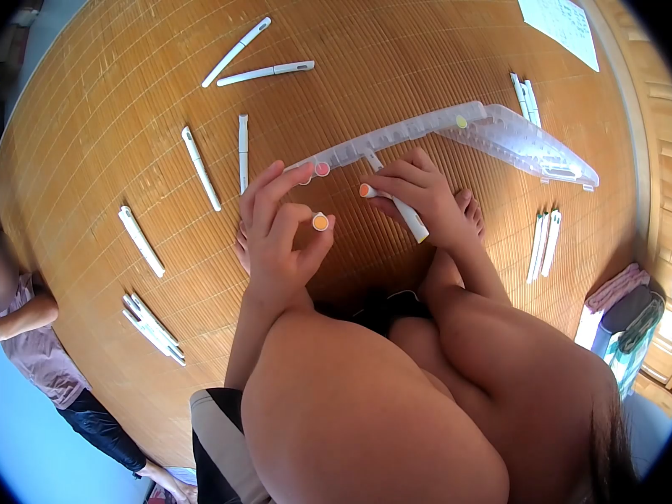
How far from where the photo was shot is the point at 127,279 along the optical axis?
1.204 ft

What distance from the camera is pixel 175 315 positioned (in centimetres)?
39.3

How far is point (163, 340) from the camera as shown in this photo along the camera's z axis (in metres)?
0.409

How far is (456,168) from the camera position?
340 millimetres

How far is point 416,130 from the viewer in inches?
7.07

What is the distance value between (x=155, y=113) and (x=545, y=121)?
652 mm

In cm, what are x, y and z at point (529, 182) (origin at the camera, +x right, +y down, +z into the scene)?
(34.2, -12.2, 34.4)

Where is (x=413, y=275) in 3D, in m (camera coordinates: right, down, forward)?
(0.124, 0.037, 0.396)

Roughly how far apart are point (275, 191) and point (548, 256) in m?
0.522

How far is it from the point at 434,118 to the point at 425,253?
0.249m

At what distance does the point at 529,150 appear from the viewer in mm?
253

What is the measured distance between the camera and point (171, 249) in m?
0.348

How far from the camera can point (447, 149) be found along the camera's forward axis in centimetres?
32.9

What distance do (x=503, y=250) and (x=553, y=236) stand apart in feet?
0.448

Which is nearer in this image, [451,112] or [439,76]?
[451,112]

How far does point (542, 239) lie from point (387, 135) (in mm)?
406

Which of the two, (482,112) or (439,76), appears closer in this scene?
(482,112)

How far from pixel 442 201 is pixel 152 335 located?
54.7cm

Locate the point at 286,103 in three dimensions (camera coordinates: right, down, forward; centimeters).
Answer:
(-6.4, -19.8, 29.4)

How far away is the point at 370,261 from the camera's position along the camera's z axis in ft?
1.251

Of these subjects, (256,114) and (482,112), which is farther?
(256,114)
